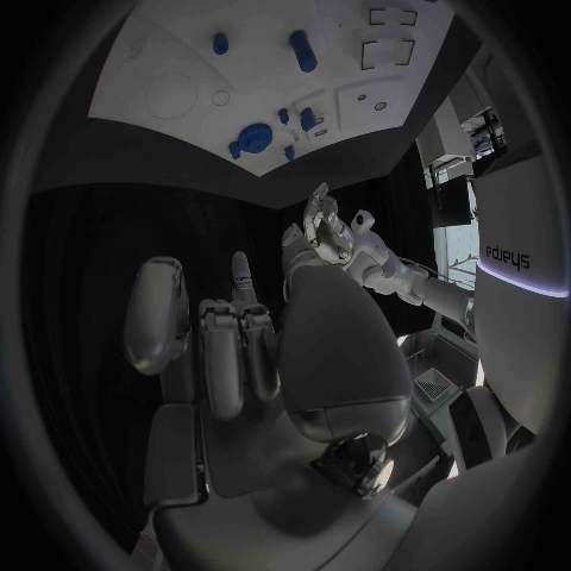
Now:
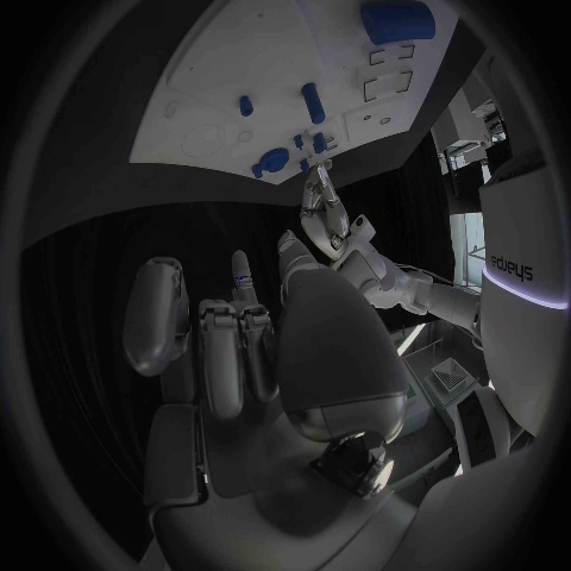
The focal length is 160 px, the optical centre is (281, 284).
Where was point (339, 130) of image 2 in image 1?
[330, 111]
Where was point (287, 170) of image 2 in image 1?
[270, 156]
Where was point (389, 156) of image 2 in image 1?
[379, 158]
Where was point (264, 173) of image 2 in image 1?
[243, 153]
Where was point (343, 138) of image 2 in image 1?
[333, 124]
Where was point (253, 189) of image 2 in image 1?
[232, 179]
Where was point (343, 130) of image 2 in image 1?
[334, 112]
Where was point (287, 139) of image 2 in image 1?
[270, 112]
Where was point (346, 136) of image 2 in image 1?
[337, 121]
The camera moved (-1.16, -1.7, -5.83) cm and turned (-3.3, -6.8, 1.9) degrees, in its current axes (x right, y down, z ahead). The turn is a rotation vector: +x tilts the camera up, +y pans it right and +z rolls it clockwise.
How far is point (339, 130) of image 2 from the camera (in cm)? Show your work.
Same point in image 1: (330, 111)
Lens distortion: too large to triangulate
Depth ~ 23.1 cm
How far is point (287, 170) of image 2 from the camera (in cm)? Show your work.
Same point in image 1: (270, 156)
Lens distortion: too large to triangulate
Depth ~ 36.9 cm
